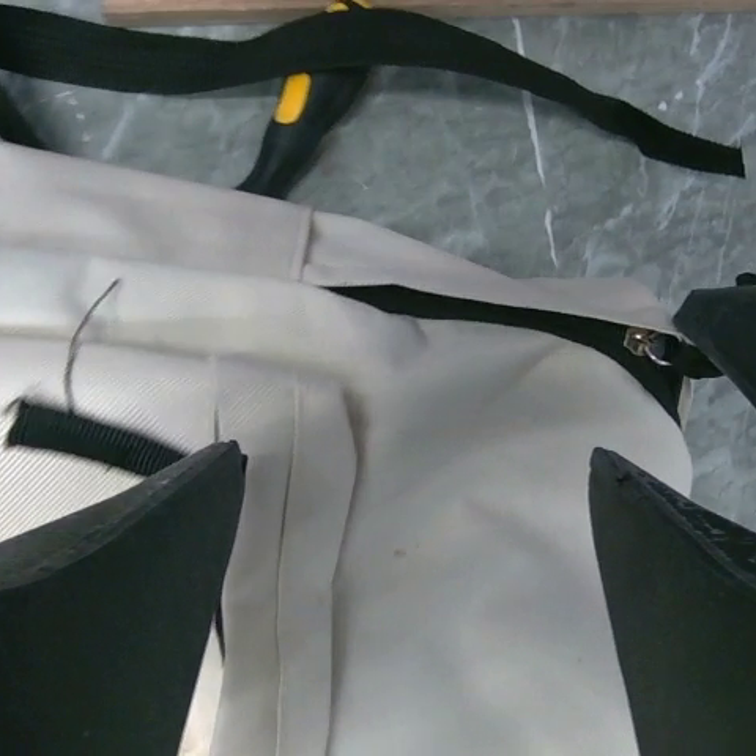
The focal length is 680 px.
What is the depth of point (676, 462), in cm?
24.7
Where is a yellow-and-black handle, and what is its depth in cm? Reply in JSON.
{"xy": [317, 101], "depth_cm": 29.0}
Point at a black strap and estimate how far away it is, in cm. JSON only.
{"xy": [33, 43], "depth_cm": 27.7}
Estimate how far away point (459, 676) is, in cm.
21.7
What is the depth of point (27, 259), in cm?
19.1
